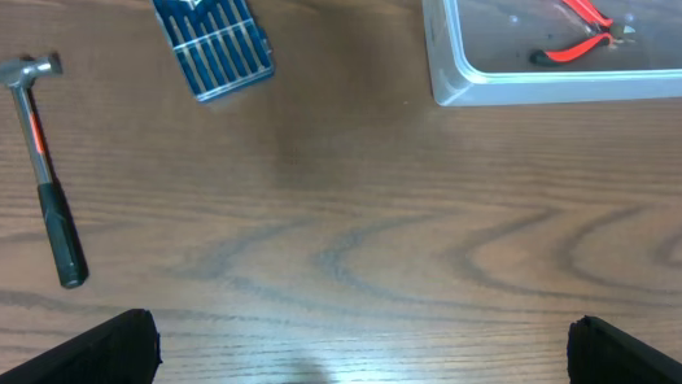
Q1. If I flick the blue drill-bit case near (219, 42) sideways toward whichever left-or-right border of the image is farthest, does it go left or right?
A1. Right.

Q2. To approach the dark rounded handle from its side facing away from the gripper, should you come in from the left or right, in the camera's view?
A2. Left.

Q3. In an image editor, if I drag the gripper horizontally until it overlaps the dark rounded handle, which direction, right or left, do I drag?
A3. Left.

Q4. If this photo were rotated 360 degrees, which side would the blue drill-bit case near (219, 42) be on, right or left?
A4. Left.

